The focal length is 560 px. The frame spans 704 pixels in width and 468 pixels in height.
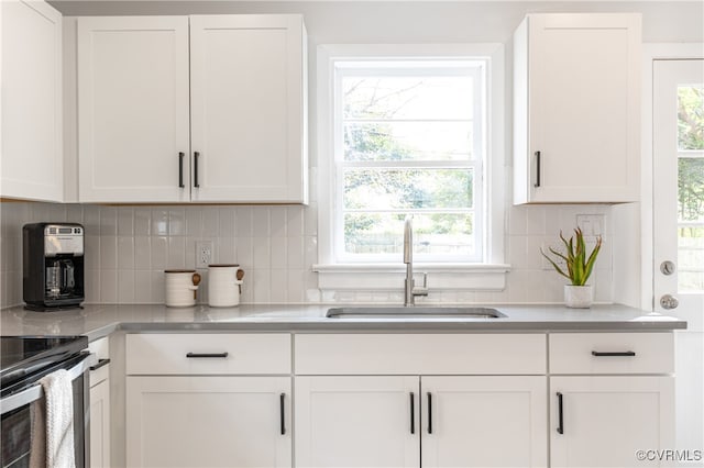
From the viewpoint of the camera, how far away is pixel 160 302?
2.71m

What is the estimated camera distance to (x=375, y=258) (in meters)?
2.79

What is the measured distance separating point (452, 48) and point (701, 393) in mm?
2036

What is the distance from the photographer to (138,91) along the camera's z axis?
7.80 feet

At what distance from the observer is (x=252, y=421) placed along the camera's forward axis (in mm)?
2113

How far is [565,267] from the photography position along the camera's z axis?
2705mm

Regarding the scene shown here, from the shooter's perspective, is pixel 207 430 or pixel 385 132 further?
pixel 385 132

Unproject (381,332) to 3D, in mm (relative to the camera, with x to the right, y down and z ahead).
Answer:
(111, 375, 2115)

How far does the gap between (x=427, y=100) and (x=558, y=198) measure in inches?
33.0

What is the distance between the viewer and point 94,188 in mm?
2389

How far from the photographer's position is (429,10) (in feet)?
8.80

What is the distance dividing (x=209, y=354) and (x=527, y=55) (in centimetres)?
181

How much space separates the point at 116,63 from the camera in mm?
2381

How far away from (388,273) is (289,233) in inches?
20.4

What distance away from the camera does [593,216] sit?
2686 millimetres

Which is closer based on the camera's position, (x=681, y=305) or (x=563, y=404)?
(x=563, y=404)

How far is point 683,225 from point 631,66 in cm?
84

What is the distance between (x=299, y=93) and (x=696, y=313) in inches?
83.6

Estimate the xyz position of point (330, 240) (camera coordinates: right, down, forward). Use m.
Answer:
(-0.10, 0.03, 2.71)

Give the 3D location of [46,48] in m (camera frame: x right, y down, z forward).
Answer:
(-1.25, -0.76, 2.28)
